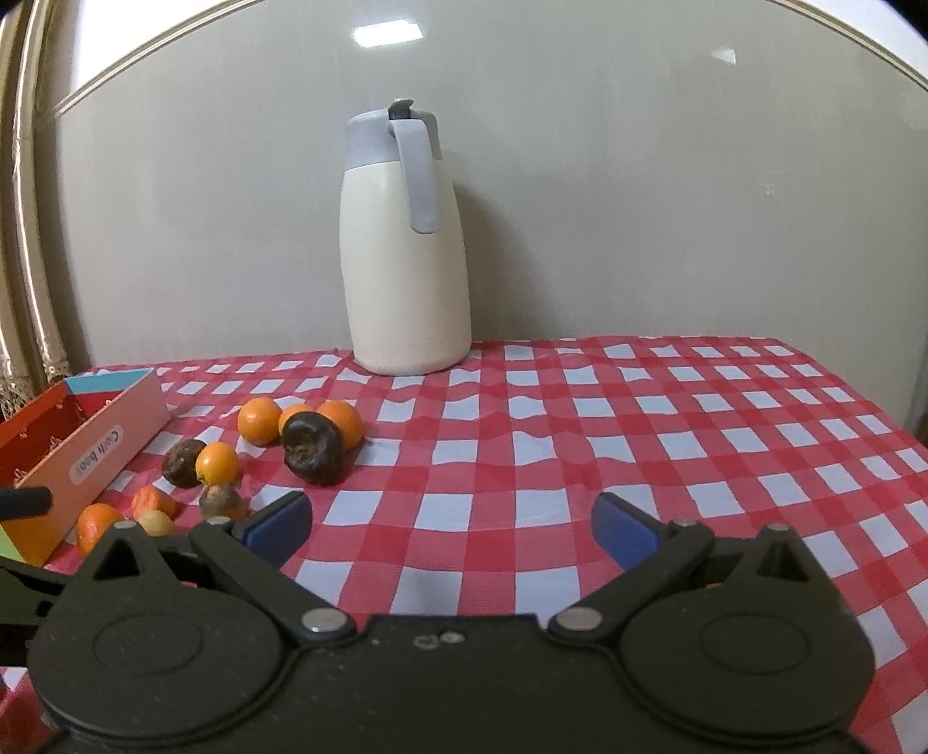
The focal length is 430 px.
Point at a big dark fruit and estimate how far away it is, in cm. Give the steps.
Position in the image: (314, 447)
Edges: (284, 424), (343, 473)
Apparent span = √((343 − 284)² + (473 − 424)²) = 77 px
Real span ≈ 5.1 cm
Depth = focal length × real span ÷ apparent span = 430 × 5.1 ÷ 77 = 28.5 cm
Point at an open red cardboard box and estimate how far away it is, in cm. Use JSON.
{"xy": [87, 447], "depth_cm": 24.7}
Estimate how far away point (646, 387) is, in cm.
36.1
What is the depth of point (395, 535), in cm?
22.4
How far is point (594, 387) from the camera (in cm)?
37.1
